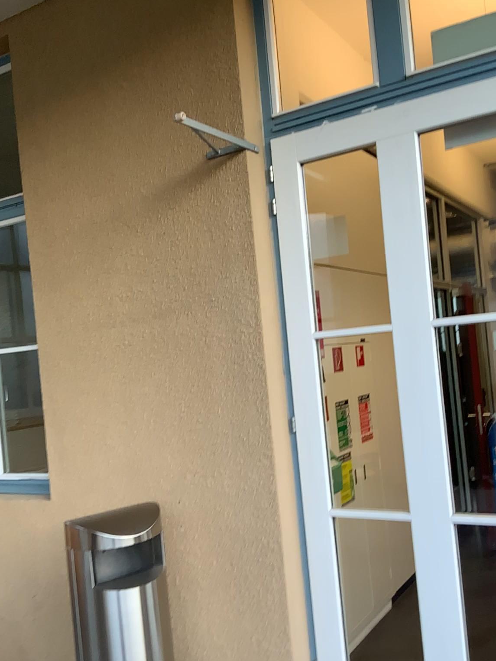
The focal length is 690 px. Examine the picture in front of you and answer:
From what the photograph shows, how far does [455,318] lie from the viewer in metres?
2.71

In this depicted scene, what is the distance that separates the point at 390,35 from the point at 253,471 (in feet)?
6.30

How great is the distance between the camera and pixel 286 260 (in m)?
3.07

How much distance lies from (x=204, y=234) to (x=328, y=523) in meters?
1.41

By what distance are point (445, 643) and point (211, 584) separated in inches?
41.1

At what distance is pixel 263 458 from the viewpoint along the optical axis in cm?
299

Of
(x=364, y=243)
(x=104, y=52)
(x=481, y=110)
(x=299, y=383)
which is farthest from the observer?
(x=364, y=243)

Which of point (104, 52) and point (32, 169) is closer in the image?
point (104, 52)

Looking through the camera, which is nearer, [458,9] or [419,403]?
[419,403]

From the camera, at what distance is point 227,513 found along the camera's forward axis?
309 centimetres

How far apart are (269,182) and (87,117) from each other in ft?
3.45

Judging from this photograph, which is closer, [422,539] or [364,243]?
[422,539]

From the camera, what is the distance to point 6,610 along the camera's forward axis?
3853 millimetres

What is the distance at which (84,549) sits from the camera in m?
2.82

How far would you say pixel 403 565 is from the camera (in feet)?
13.8

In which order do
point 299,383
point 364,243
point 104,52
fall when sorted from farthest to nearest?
1. point 364,243
2. point 104,52
3. point 299,383

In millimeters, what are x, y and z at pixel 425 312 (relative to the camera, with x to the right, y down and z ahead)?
(720, -75, 2790)

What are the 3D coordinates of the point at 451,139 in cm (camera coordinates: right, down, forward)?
(85, -79, 287)

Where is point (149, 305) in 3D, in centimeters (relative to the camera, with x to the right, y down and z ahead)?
(-47, -12, 331)

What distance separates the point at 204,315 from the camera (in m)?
3.14

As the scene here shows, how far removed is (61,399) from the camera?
11.8 feet

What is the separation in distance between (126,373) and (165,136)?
114cm

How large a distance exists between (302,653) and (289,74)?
10.2 ft
